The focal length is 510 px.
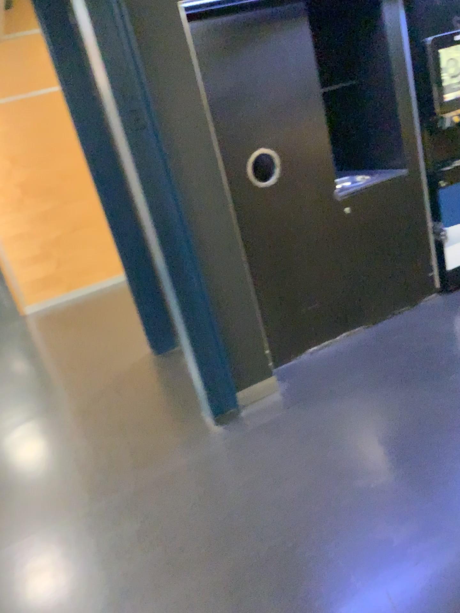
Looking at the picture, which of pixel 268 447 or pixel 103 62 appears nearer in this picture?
pixel 103 62

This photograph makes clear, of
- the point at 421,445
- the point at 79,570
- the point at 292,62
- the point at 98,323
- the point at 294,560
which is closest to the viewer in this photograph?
the point at 294,560

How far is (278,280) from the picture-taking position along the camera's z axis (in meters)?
2.85

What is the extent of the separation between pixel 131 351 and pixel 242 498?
191 centimetres

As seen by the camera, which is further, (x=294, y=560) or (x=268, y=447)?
(x=268, y=447)

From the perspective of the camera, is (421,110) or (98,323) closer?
(421,110)

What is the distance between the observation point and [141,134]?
2166 millimetres

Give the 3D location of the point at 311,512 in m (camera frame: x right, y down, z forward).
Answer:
(0.30, 0.77, 1.87)

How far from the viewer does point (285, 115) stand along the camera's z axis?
265 centimetres

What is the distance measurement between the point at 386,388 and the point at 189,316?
1009 millimetres

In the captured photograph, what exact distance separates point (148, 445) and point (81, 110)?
1.99 m

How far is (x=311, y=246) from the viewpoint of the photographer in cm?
289

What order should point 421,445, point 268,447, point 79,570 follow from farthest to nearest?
point 268,447 → point 421,445 → point 79,570

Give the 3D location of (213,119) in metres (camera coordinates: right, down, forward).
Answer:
(-0.08, -0.87, 2.49)

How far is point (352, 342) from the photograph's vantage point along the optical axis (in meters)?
2.99

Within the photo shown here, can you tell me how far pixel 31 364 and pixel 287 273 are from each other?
2.33 metres

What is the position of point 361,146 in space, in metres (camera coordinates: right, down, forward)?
(0.85, -0.98, 3.27)

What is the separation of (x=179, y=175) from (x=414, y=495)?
159cm

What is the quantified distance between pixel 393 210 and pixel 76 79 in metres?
2.00

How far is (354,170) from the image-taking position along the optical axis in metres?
3.26

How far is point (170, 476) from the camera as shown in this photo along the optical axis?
2273mm

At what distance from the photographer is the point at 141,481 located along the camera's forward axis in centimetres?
229

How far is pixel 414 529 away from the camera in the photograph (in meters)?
1.69
